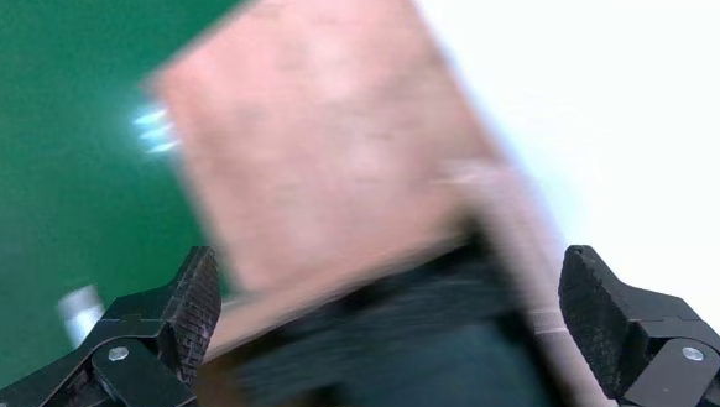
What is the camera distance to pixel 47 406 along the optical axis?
9.3 centimetres

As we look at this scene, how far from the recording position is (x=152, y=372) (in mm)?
98

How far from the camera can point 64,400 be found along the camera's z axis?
0.098 m

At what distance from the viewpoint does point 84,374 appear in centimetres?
10.4

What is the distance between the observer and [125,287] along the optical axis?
47.9 cm

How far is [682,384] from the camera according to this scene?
0.097m
